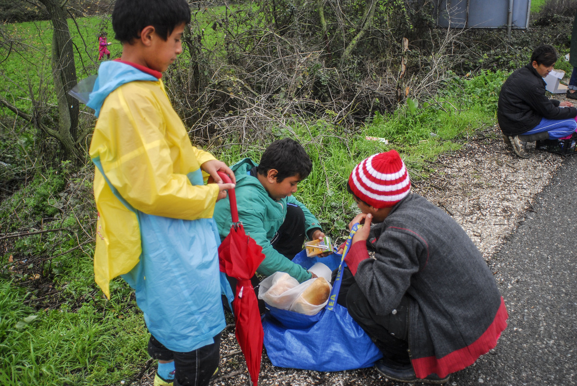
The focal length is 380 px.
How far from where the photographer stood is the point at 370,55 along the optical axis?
23.2ft

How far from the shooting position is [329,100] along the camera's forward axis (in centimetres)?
581

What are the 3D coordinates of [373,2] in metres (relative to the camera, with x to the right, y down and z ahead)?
(1.51, -3.37, 6.68)

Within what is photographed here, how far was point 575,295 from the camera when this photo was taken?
8.05 feet

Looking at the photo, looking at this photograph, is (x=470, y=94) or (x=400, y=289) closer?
(x=400, y=289)

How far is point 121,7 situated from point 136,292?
1066 mm

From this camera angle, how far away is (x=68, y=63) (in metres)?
4.93

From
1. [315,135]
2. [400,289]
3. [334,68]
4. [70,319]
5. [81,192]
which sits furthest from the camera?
[334,68]

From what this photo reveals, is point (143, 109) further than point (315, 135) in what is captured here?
No

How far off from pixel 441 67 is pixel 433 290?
229 inches

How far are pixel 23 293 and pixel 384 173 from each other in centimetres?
283

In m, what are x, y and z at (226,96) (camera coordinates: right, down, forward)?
(-0.86, -1.34, 5.26)

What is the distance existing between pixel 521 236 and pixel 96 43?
19.5 feet

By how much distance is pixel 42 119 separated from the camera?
4.83 meters

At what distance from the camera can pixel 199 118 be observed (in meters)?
4.91

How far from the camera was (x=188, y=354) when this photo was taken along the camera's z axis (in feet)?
5.07

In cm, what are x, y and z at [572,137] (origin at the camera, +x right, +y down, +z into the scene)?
(334, -65, 446)

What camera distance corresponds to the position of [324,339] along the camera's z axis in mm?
2012

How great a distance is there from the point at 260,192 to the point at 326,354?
988 mm

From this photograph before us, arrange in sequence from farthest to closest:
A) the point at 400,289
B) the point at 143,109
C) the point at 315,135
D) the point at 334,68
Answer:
the point at 334,68 → the point at 315,135 → the point at 400,289 → the point at 143,109

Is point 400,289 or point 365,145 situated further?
point 365,145

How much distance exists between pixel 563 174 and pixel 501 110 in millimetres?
1070

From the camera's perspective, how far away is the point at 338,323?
6.59ft
